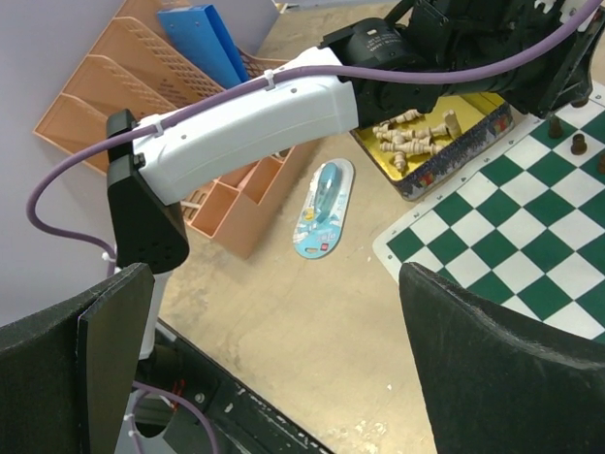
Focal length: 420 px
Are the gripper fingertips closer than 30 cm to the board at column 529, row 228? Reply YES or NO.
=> NO
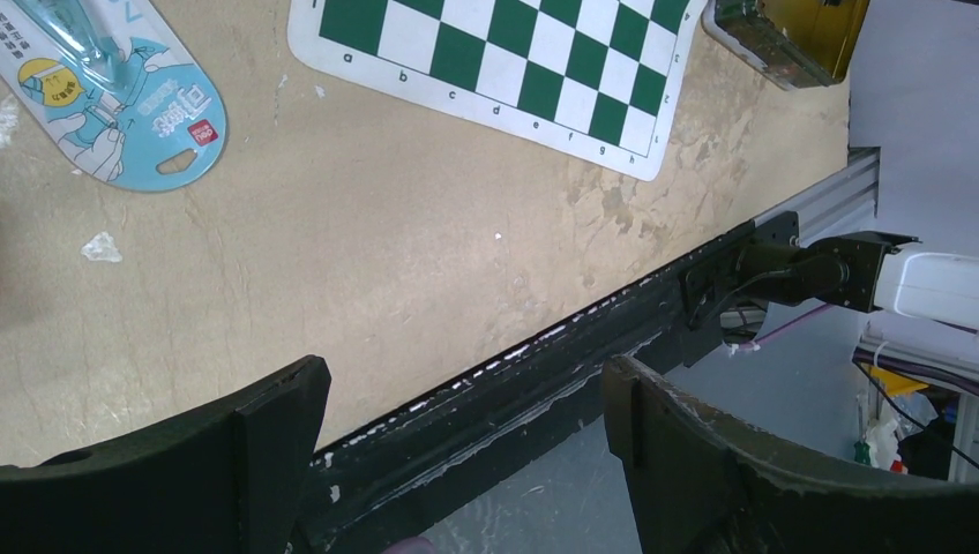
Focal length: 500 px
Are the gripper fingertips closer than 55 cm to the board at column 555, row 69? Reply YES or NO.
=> YES
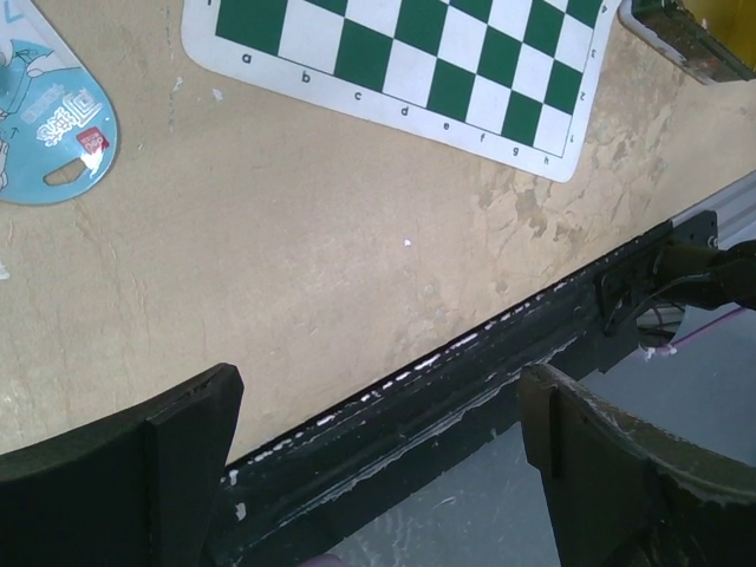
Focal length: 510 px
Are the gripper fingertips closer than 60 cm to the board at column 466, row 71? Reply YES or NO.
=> YES
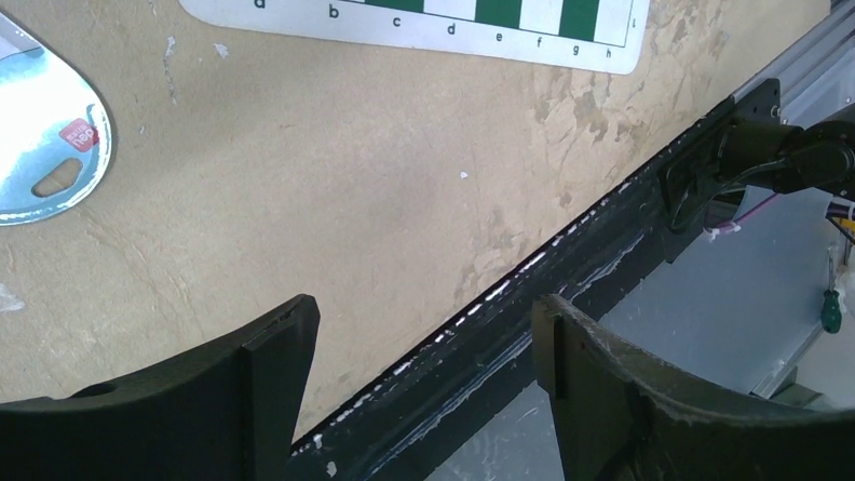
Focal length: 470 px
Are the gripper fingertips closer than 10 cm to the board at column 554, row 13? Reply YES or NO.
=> NO
